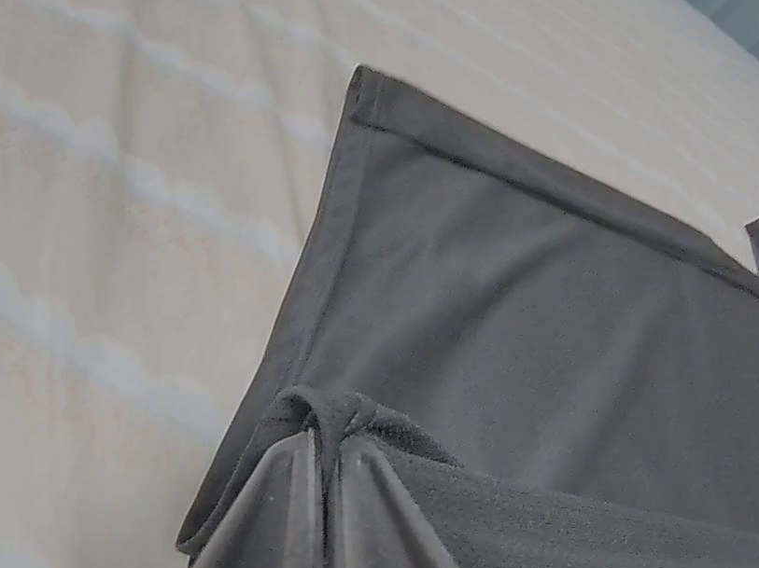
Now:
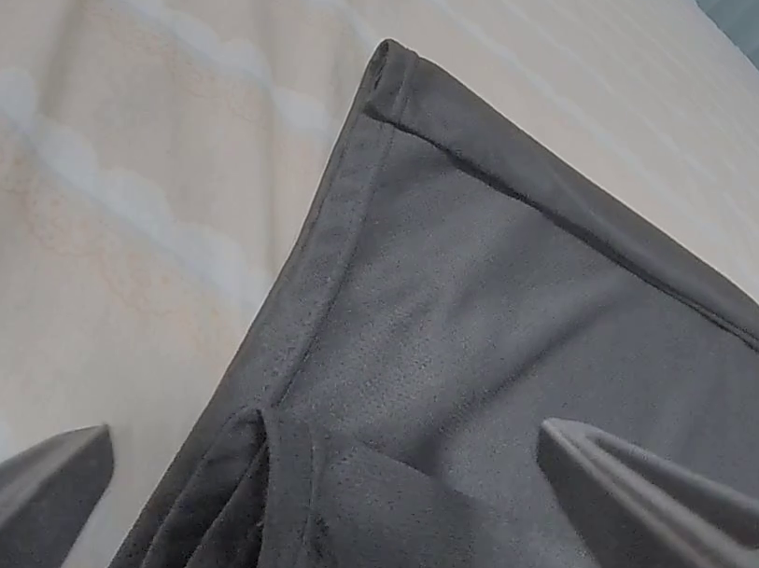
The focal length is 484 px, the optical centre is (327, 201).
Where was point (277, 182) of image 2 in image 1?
[295, 179]
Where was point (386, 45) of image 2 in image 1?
[360, 70]
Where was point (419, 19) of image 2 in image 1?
[385, 40]
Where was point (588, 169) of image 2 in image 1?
[541, 142]
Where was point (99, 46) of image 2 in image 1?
[149, 96]
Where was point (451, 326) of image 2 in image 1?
[434, 266]
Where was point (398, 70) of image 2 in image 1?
[371, 88]
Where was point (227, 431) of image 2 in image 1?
[286, 345]
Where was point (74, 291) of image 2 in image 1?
[169, 266]
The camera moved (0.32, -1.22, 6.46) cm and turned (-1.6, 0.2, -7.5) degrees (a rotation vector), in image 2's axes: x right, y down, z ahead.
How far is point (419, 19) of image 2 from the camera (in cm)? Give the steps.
In image 1: (385, 40)
Lens distortion: too large to triangulate
Depth: about 27.3 cm
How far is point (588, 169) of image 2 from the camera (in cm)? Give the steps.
In image 1: (541, 142)
Lens distortion: too large to triangulate
Depth: about 26.9 cm
